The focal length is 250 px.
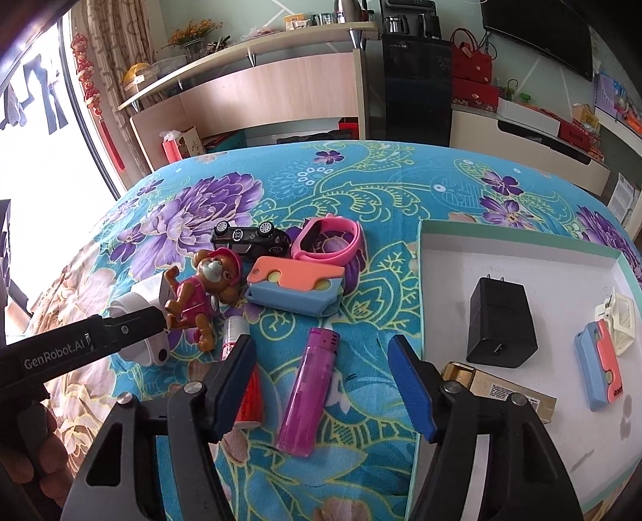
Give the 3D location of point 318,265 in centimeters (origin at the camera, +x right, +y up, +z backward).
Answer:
(-0.1, 0.8, -17.8)

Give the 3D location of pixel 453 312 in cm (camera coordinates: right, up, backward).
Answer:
(9.4, -2.6, -15.4)

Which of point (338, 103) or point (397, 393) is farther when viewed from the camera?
point (338, 103)

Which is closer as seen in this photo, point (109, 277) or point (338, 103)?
point (109, 277)

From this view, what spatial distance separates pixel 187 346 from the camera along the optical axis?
0.162m

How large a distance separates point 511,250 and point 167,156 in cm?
156.5

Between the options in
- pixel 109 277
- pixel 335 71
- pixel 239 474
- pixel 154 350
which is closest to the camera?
pixel 239 474

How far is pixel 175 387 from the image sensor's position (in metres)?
0.140

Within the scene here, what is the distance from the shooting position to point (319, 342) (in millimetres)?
147

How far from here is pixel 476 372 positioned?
4.10 inches

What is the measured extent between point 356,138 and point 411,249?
4.110ft

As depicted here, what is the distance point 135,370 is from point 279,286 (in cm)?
14.3

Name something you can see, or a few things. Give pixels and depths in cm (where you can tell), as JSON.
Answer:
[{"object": "shallow white-lined tray", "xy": [522, 257], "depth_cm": 17.1}, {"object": "blue-and-orange case", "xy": [600, 365]}, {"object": "white clip", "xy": [620, 321]}, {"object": "matte black charger cube", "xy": [502, 325], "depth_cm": 11.1}, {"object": "translucent purple lighter", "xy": [309, 385], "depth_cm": 13.1}]

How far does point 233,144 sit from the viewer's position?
1426 mm

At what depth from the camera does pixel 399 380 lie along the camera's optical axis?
0.098 m

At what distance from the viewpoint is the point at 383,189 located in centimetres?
25.6

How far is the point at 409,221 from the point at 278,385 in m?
0.184

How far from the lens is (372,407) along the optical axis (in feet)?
0.404
